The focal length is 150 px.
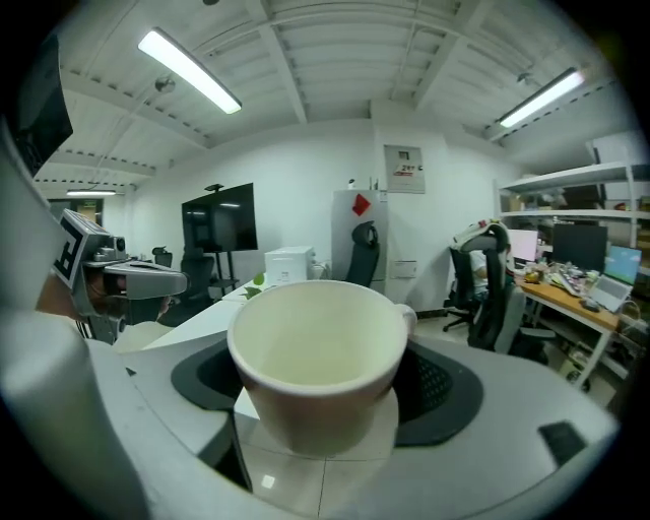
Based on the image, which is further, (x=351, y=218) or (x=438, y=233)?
(x=438, y=233)

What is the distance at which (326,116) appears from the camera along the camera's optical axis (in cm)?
169.1

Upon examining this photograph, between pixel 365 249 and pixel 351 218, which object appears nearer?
pixel 365 249

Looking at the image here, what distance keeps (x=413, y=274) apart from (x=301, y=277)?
1.41 metres

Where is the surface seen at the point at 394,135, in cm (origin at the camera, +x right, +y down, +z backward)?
(88.5, -145.4, -142.9)

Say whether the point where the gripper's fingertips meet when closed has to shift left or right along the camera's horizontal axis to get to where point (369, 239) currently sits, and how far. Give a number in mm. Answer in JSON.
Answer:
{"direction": "right", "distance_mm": 317}

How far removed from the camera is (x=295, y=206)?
1.95 metres

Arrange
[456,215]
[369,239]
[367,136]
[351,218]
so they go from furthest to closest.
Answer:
1. [367,136]
2. [456,215]
3. [351,218]
4. [369,239]

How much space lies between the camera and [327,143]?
1.76 m

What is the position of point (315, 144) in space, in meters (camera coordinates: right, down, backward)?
(-0.064, -1.520, -1.785)

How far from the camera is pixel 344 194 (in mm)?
1296

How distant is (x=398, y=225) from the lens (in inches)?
63.39

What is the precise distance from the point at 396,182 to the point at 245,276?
2.41 metres

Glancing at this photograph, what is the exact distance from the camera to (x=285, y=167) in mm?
1881

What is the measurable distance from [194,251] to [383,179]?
236.2 centimetres

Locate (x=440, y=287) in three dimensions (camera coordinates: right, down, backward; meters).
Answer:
(1.538, 0.388, -1.649)

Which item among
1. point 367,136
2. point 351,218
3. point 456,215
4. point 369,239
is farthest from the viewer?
point 367,136

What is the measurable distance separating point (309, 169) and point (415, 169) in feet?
4.33

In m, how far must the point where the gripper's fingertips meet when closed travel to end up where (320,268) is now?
1.51

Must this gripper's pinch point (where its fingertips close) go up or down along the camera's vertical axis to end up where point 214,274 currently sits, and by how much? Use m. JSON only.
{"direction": "down", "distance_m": 0.171}

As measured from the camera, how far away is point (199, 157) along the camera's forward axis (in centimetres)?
201.2

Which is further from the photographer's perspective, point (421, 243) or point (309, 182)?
point (309, 182)

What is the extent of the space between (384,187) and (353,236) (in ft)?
2.74

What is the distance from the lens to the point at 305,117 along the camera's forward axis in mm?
1603

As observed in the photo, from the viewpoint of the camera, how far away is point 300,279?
1047mm

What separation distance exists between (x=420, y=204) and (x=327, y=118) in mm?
1725

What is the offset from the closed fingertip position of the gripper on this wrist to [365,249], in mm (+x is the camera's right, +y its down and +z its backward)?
(321, -112, -938)
